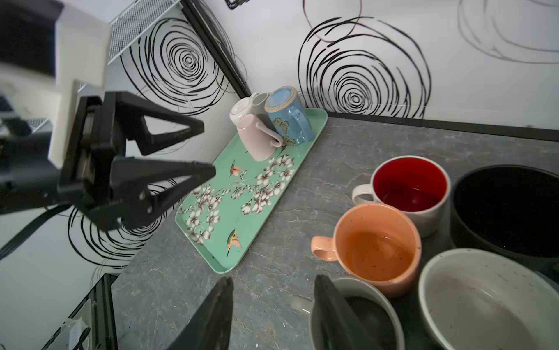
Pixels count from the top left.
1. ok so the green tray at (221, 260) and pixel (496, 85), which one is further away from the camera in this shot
The green tray at (221, 260)
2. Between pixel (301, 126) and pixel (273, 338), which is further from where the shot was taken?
Pixel (301, 126)
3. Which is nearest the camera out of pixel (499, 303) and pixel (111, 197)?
Pixel (111, 197)
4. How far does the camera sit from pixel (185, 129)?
21.9 centimeters
